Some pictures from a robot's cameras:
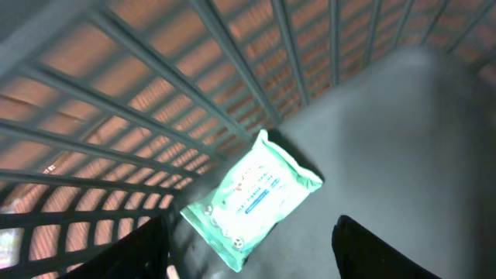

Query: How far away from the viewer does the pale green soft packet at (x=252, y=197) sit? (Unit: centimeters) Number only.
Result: 25.2
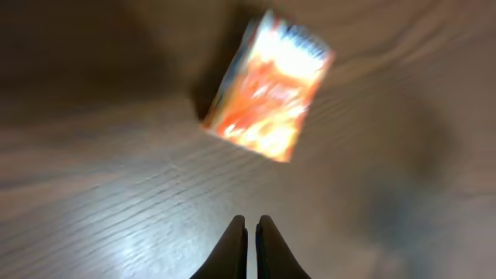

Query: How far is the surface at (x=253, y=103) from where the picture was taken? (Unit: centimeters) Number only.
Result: 13.3
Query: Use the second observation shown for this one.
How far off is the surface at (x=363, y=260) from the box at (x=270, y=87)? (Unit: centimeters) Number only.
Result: 21.5
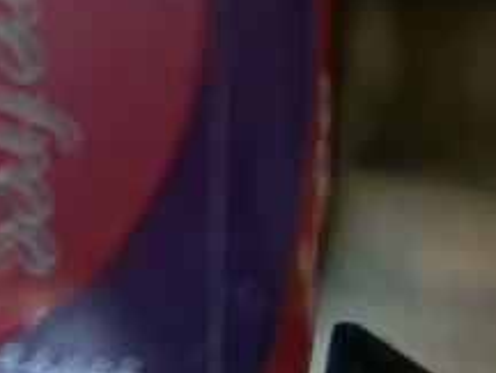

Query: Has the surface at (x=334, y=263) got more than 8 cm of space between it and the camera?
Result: yes
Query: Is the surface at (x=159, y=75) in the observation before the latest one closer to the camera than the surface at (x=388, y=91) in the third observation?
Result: no
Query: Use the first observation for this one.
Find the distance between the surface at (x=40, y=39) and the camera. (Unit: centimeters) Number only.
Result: 9.5
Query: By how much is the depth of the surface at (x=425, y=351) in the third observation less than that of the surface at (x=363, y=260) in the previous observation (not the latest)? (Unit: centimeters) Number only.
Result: 11.8
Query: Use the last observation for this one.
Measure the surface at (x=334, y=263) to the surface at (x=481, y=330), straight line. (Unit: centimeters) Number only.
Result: 2.4
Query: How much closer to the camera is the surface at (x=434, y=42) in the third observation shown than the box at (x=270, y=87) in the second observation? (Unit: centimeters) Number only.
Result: 2.1
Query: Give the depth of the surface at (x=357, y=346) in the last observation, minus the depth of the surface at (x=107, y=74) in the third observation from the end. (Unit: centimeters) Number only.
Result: -3.4
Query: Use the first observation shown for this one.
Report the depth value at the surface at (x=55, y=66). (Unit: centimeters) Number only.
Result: 10.6
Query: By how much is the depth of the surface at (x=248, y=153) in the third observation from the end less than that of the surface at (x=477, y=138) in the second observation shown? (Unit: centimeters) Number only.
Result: 5.2
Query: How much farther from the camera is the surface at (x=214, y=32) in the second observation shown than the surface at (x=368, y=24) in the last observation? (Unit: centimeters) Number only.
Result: 3.5
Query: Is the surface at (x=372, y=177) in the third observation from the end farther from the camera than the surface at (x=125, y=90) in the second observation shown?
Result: yes
